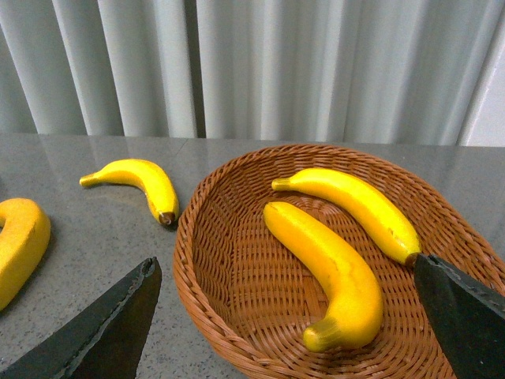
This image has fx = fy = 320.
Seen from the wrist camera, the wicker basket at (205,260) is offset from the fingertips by 4.9 cm to the left.
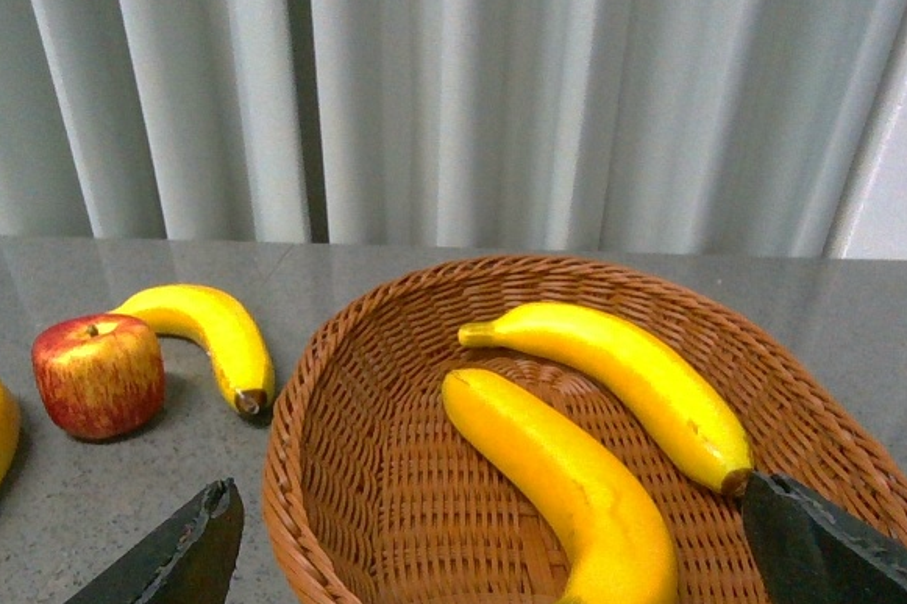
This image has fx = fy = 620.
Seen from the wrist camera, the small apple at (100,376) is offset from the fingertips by 18.4 cm to the left.
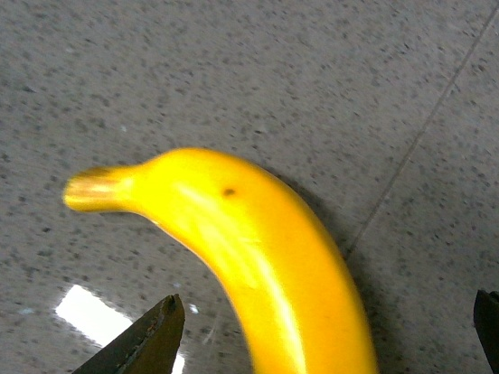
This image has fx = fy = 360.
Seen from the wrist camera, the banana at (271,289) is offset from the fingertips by 1.3 cm to the left.
